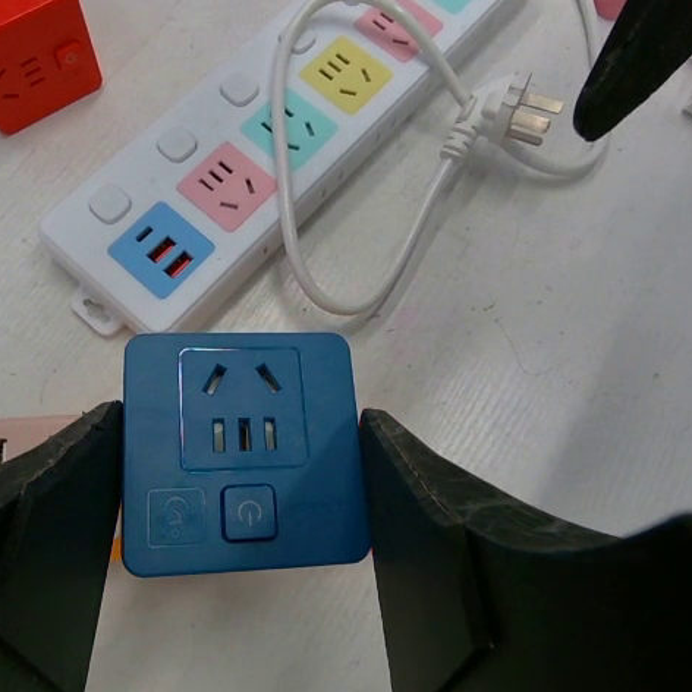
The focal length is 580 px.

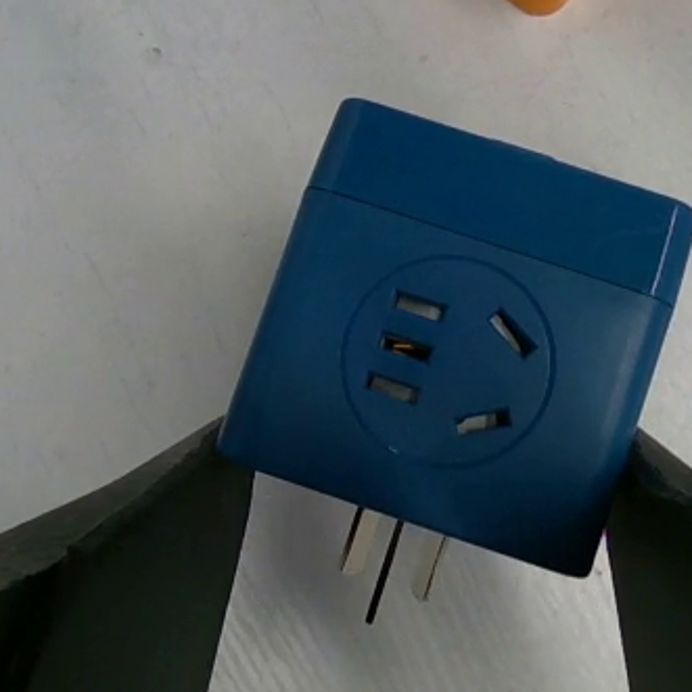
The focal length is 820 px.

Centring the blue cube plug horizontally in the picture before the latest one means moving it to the right.
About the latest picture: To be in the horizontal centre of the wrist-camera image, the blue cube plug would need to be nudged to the left.
